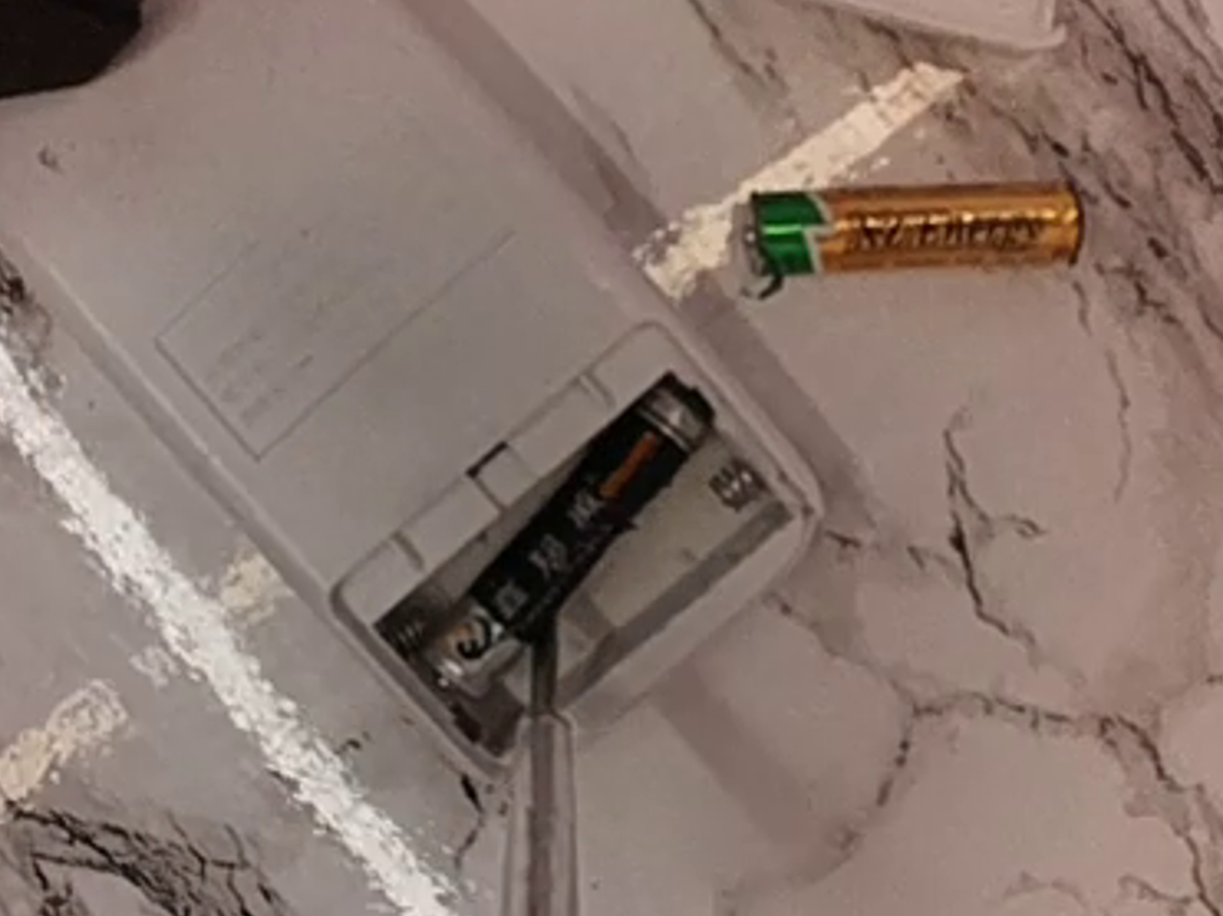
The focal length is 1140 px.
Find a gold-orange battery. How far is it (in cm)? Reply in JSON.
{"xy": [908, 225], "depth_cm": 12.5}
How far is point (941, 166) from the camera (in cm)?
13.2
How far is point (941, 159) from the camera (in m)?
0.132
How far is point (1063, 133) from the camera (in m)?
0.130
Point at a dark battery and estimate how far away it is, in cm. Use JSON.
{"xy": [519, 594], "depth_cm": 12.6}
